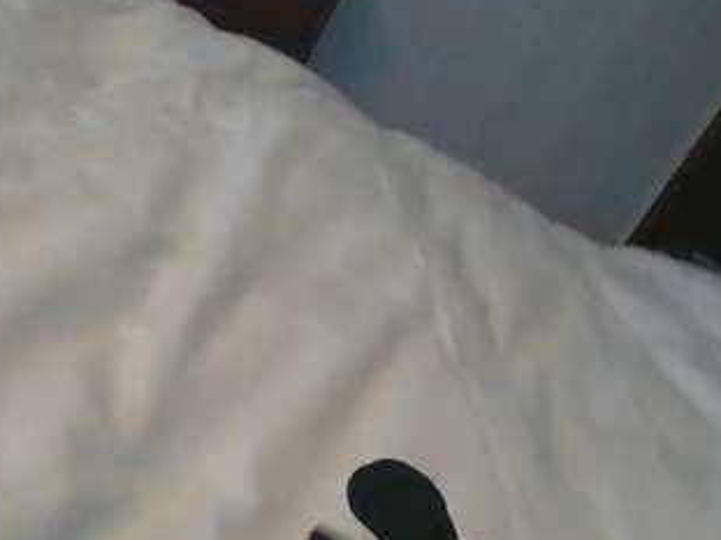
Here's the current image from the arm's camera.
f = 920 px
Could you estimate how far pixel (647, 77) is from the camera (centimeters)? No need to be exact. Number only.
356
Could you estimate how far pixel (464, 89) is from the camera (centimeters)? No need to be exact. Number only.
350
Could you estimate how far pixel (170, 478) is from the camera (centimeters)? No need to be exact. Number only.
37
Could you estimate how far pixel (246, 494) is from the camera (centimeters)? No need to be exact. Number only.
39
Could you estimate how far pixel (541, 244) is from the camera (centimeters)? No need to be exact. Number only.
126
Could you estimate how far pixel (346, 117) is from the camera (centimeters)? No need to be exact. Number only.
126
